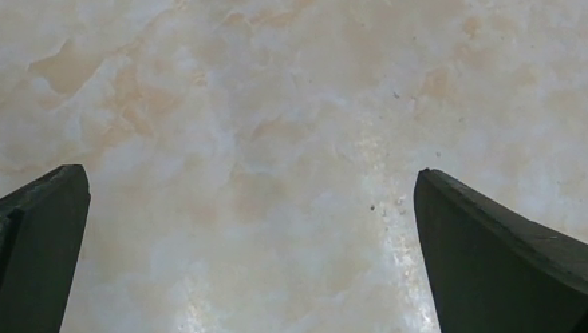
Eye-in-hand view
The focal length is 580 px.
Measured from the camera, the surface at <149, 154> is 33.5cm away.
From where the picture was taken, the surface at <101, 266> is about 32.6cm away.
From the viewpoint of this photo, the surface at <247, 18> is 35.3cm away.
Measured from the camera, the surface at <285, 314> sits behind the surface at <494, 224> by 24.2cm.
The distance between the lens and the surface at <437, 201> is 13.5cm.
